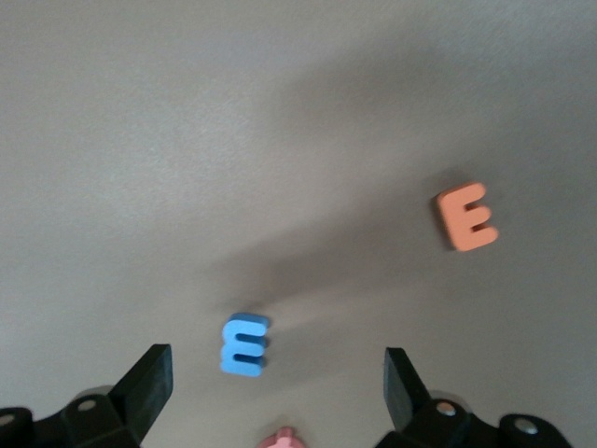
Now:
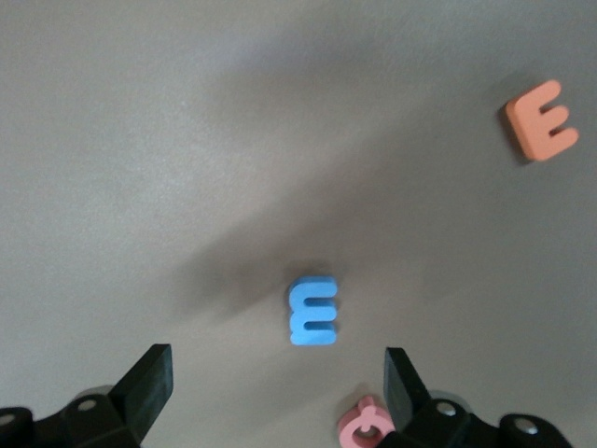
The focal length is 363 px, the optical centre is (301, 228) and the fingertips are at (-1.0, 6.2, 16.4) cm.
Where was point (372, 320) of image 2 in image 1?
[296, 362]
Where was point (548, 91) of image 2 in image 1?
[474, 192]
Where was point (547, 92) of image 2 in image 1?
[472, 193]
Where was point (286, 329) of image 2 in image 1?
[217, 356]
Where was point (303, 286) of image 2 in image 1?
[237, 322]
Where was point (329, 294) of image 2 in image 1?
[259, 333]
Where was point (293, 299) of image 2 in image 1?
[226, 331]
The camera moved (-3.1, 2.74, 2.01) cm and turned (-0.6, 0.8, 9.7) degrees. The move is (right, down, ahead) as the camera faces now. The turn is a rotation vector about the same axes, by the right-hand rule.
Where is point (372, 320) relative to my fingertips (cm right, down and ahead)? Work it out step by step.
Same point in image 1: (296, 362)
Lens distortion: small
Without the rotation = (296, 362) rotated by (0.6, -0.8, -9.7) degrees = (313, 357)
Shift in x = 313 - 372 = -59 px
Pixels from centre = 313 - 301 = 12 px
Depth = (focal length * move right - pixels from centre * move ahead) / shift = (363 * (-3.1) - 12 * 2.01) / (-59) = (-1125.3 - 24.12) / (-59) = -1149.42 / (-59) = 19.5 cm
Right of the camera = (x - centre x) * depth / focal length = (372 - 301) * 19.5 / 363 = 3.8 cm
Down from the camera = (y - centre y) * depth / focal length = (320 - 228) * 19.5 / 363 = 4.9 cm
Offset = (right, down, depth) - fingertips = (3.8, 4.9, 19.5) - (-1.0, 6.2, 16.4) = (4.8, -1.3, 3.1) cm
Between the fingers? no
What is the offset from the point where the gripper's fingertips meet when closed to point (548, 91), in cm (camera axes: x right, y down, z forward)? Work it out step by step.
Same point in image 1: (474, 192)
Lens distortion: small
Without the rotation = (474, 192) rotated by (0.6, -0.8, -9.7) degrees = (459, 160)
Shift in x = 459 - 548 = -89 px
Pixels from centre = 459 - 301 = 158 px
Depth = (focal length * move right - pixels from centre * move ahead) / shift = (363 * (-3.1) - 158 * 2.01) / (-89) = (-1125.3 - 317.58) / (-89) = -1442.88 / (-89) = 16.2 cm
Right of the camera ~ 11.2 cm
Down from the camera ~ -6.2 cm
Offset = (right, down, depth) - fingertips = (11.2, -6.2, 16.2) - (-1.0, 6.2, 16.4) = (12.2, -12.4, -0.2) cm
Between the fingers? no
